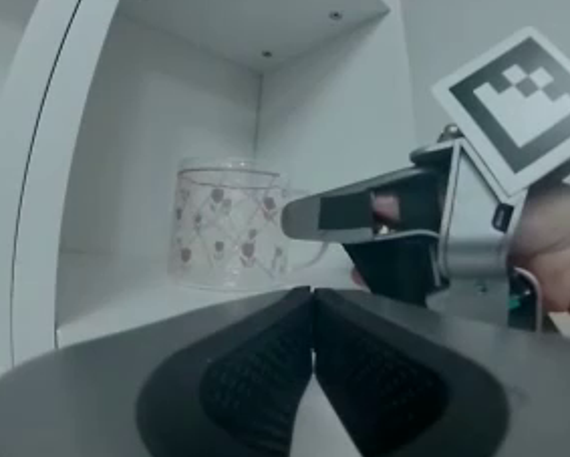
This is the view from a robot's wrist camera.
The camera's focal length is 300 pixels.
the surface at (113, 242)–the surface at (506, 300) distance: 355 mm
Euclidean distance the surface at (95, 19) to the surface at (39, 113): 46 mm
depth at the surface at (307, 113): 372 mm
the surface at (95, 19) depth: 95 mm
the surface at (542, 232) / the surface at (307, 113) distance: 315 mm
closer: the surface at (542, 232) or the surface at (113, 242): The surface at (542, 232)
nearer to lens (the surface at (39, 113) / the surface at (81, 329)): The surface at (39, 113)
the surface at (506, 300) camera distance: 115 mm
